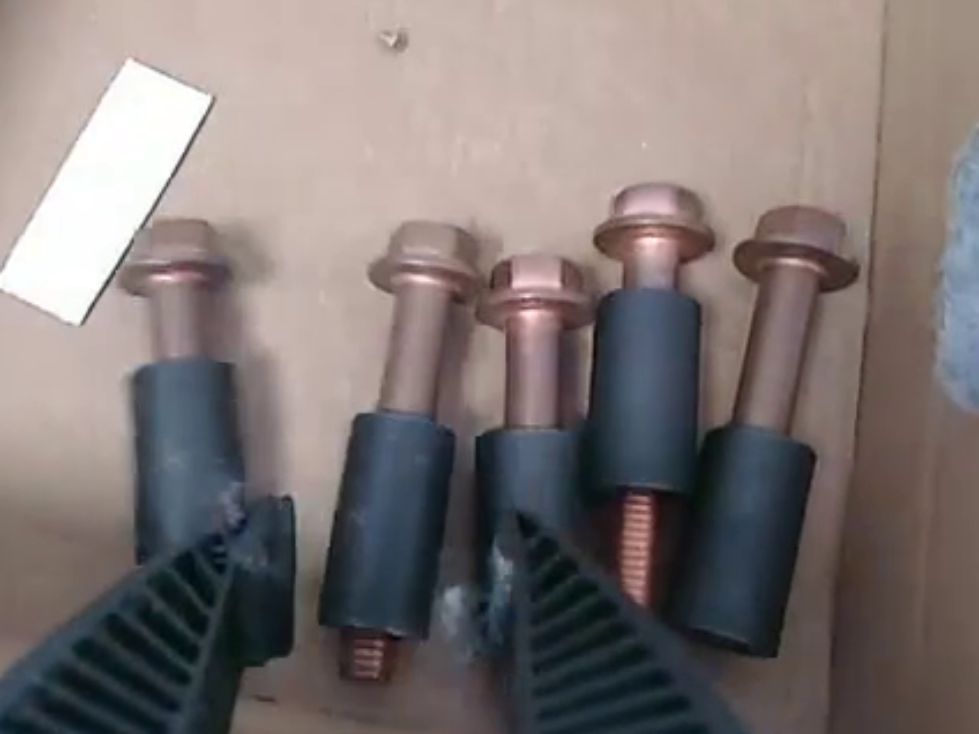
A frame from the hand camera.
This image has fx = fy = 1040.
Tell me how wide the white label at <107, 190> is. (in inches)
I'd put it at 0.7 in.
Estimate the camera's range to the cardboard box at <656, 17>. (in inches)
Close to 8.1 in.
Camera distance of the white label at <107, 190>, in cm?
Around 18.8 cm.
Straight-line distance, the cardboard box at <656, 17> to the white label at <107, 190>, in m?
That's roughly 0.112 m.
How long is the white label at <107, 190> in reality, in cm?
I'd guess 5.0 cm.
